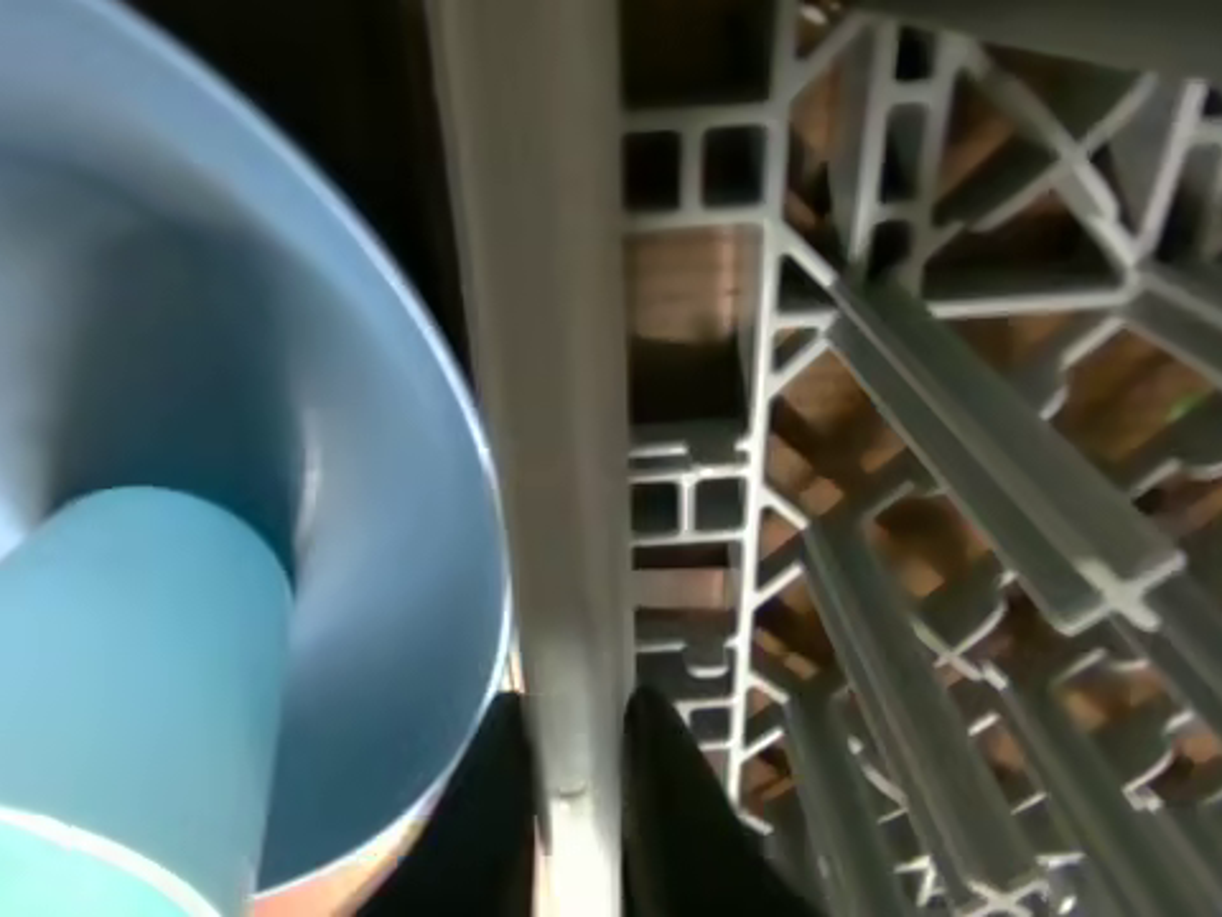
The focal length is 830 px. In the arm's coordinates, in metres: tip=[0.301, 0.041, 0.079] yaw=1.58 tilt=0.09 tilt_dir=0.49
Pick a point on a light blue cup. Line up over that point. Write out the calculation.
Light blue cup: pixel (82, 304)
Spot straight below the gripper: (550, 757)
Gap right in the picture ≈ -0.085 m
Gap up in the picture ≈ 0.026 m
Picture right, in the arm's axes = (cos(yaw), sin(yaw)) = (cos(1.58), sin(1.58)) = (-0.009, 1.000)
Picture up, in the arm's axes = (-sin(yaw), cos(yaw)) = (-1.000, -0.009)
Move = gap right × picture right + gap up × picture up = -0.085 × (-0.009, 1.000) + 0.026 × (-1.000, -0.009) = (-0.025, -0.085) m
Goal = tip + move = (0.301, 0.041) + (-0.025, -0.085) = (0.276, -0.044) m
Length of the move = √((-0.025)² + (-0.085)²) = 0.089 m
Lined up already (within 0.02 m)? 0.089 ≥ 0.02, so no
